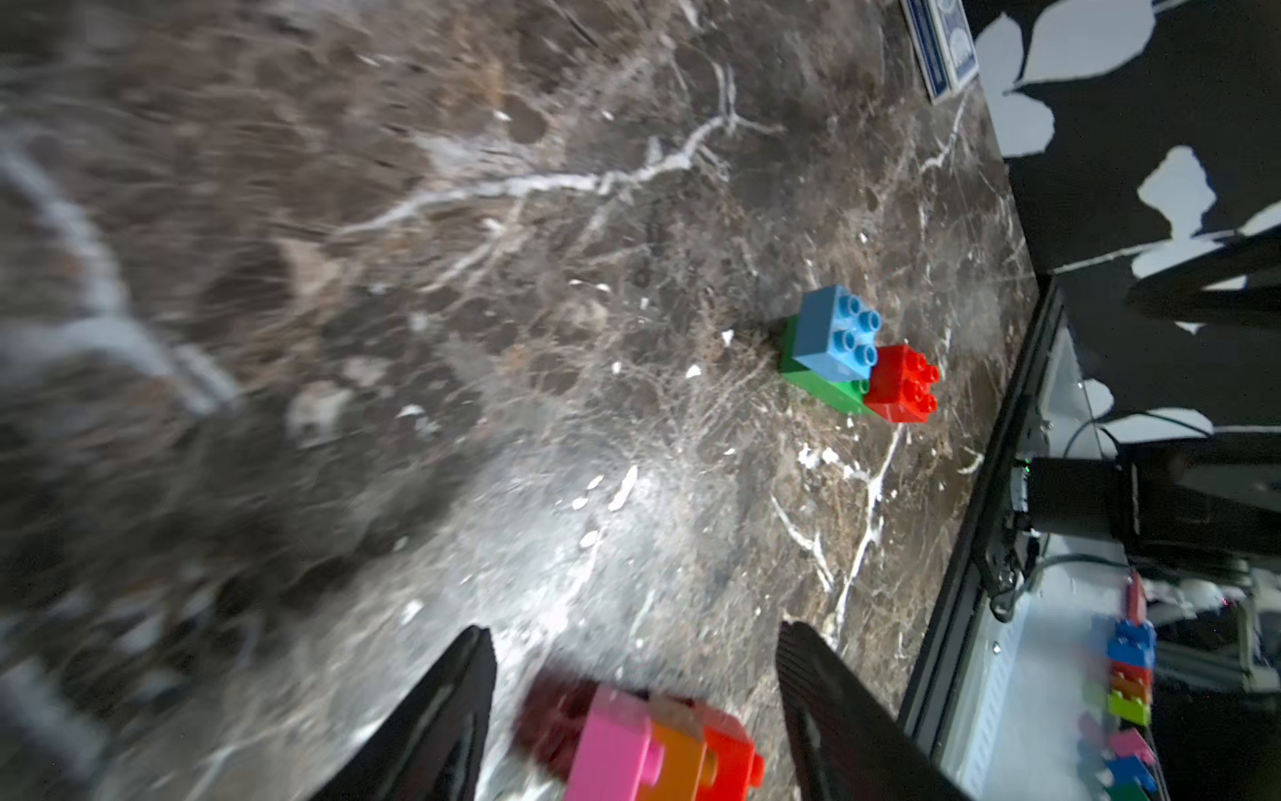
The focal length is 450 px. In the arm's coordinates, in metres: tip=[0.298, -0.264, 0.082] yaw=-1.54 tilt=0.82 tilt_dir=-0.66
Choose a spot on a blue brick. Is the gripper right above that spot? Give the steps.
Blue brick: at (838, 326)
Spot straight below the gripper: (517, 574)
Gap right in the image ~ 0.132 m
Gap up in the image ~ 0.089 m
Image right, in the arm's axes = (cos(yaw), sin(yaw)) = (cos(-1.54), sin(-1.54)) = (0.031, -1.000)
Image up, in the arm's axes = (-sin(yaw), cos(yaw)) = (1.000, 0.031)
Move = gap right * image right + gap up * image up = 0.132 * (0.031, -1.000) + 0.089 * (1.000, 0.031) = (0.093, -0.129) m
New position = tip + move = (0.298, -0.264) + (0.093, -0.129) = (0.391, -0.393) m
Length of the move = sqrt(0.093**2 + (-0.129)**2) = 0.159 m
Lined up (within 0.02 m)? 0.159 >= 0.02, so no
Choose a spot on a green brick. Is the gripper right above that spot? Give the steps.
Green brick: at (842, 396)
Spot straight below the gripper: (517, 574)
Gap right in the image ~ 0.173 m
Gap up in the image ~ 0.065 m
Image right, in the arm's axes = (cos(yaw), sin(yaw)) = (cos(-1.54), sin(-1.54)) = (0.031, -1.000)
Image up, in the arm's axes = (-sin(yaw), cos(yaw)) = (1.000, 0.031)
Move = gap right * image right + gap up * image up = 0.173 * (0.031, -1.000) + 0.065 * (1.000, 0.031) = (0.070, -0.171) m
New position = tip + move = (0.298, -0.264) + (0.070, -0.171) = (0.368, -0.435) m
Length of the move = sqrt(0.070**2 + (-0.171)**2) = 0.185 m
Lined up (within 0.02 m)? 0.185 >= 0.02, so no
